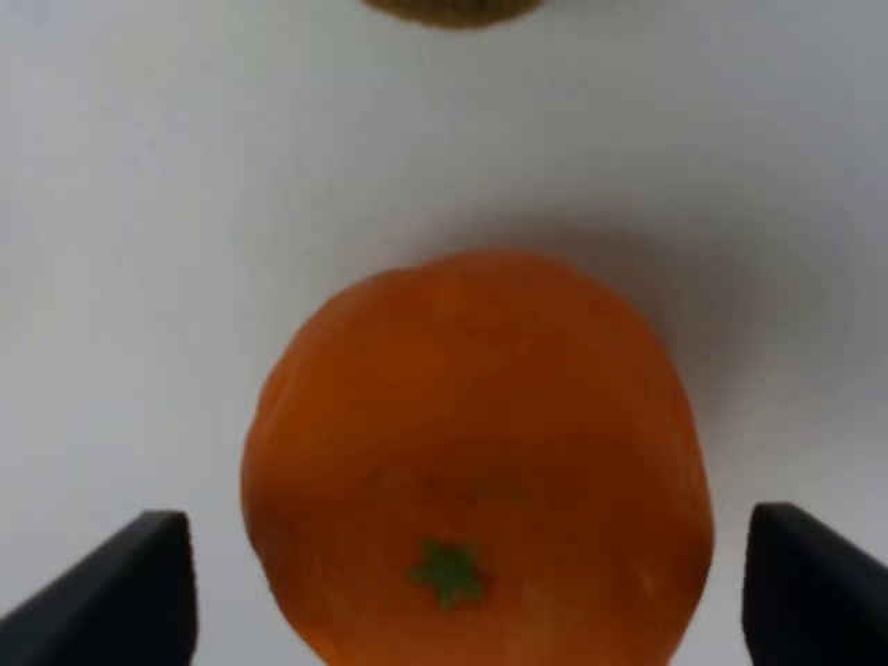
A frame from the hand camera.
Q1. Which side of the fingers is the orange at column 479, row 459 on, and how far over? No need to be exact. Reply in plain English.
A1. To line the gripper up with the orange at column 479, row 459, it needs to move 2 millimeters right.

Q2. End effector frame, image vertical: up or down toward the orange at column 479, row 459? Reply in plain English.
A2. To be aimed dead at the orange at column 479, row 459, I should move in my camera view up.

